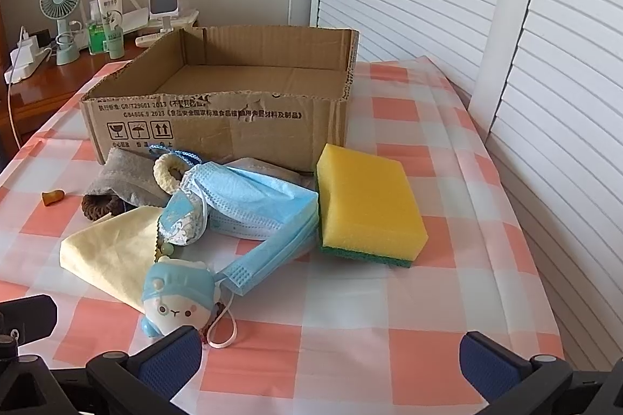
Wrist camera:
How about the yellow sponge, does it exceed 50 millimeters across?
yes
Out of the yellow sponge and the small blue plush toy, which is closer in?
the small blue plush toy
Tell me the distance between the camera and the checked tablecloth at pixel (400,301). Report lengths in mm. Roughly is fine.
approx. 266 millimeters
